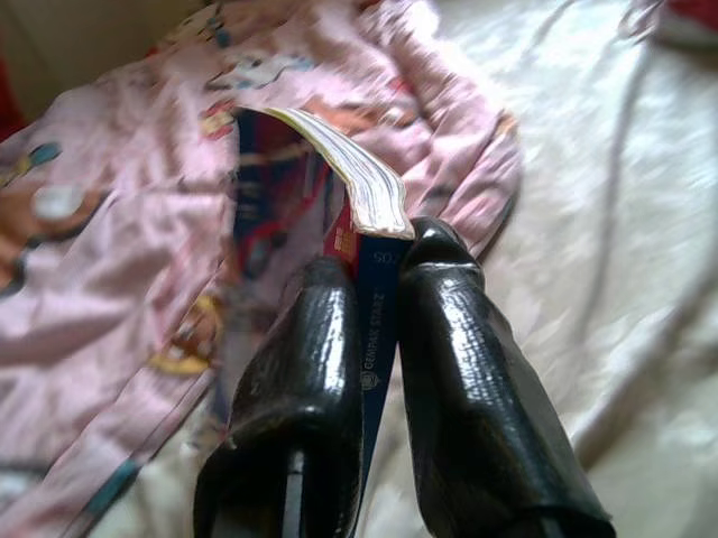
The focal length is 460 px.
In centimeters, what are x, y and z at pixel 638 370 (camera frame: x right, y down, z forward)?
(17.5, 6.5, 27.1)

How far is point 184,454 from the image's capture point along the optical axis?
273mm

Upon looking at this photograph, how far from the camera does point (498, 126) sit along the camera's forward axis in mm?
452

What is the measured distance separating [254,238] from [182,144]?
46.0 cm

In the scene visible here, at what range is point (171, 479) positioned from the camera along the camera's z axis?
262 millimetres

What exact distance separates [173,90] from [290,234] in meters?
0.691

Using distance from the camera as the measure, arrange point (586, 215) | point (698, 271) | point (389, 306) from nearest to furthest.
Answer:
point (389, 306)
point (698, 271)
point (586, 215)

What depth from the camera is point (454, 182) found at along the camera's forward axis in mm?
401

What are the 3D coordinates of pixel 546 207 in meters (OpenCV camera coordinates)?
(0.177, -0.053, 0.408)

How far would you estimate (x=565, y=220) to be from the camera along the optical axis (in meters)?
0.389

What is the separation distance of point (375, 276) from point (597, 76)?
2.162 feet

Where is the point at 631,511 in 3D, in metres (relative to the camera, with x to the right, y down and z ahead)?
(0.139, 0.124, 0.221)

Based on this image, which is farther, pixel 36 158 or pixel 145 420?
pixel 36 158

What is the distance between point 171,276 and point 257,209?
7.87 inches

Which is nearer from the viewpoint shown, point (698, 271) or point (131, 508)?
point (131, 508)

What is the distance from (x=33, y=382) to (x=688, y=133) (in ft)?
2.075

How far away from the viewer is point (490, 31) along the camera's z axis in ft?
2.651

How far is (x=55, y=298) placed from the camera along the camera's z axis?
0.348 m

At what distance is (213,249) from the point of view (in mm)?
367

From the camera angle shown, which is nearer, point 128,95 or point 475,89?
point 475,89

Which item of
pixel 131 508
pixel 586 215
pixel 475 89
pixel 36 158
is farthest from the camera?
pixel 36 158

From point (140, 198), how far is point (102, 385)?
0.606ft

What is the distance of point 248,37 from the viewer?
0.970 m
